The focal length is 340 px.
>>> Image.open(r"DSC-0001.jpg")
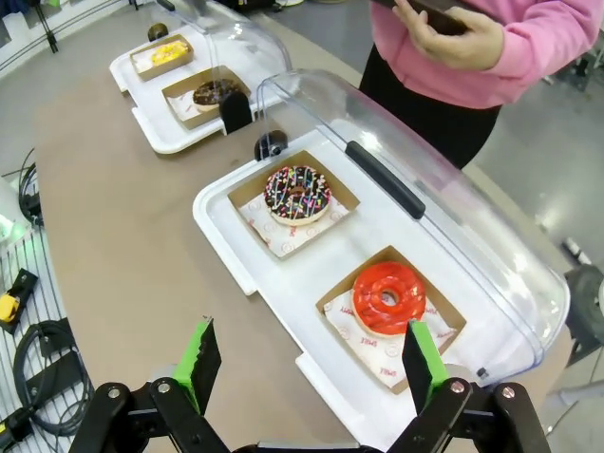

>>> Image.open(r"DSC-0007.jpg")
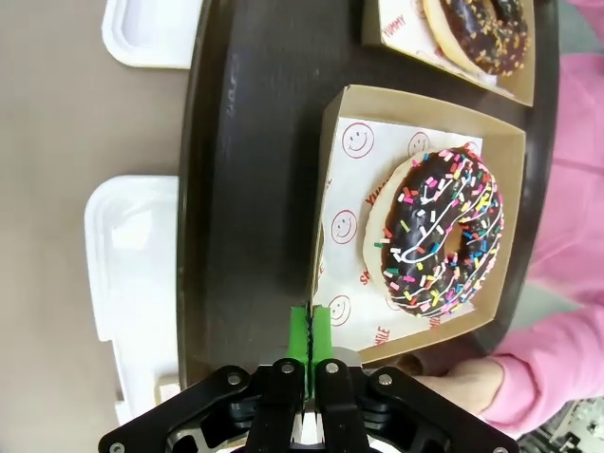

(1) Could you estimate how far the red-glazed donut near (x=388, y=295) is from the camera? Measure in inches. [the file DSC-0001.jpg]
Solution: About 16.4 inches
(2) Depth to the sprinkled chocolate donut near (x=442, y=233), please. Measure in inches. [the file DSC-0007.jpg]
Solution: About 6.3 inches
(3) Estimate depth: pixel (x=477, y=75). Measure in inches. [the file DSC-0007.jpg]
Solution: About 7.1 inches
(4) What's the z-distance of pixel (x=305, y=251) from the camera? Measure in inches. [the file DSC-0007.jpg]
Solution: About 7.6 inches
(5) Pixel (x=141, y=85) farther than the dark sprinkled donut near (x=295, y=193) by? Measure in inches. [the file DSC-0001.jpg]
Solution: About 8.0 inches
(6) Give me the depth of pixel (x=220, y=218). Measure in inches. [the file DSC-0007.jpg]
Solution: About 6.7 inches
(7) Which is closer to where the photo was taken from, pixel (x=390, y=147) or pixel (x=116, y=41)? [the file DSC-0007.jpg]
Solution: Pixel (x=390, y=147)
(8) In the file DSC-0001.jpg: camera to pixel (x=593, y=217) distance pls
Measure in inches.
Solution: About 60.8 inches
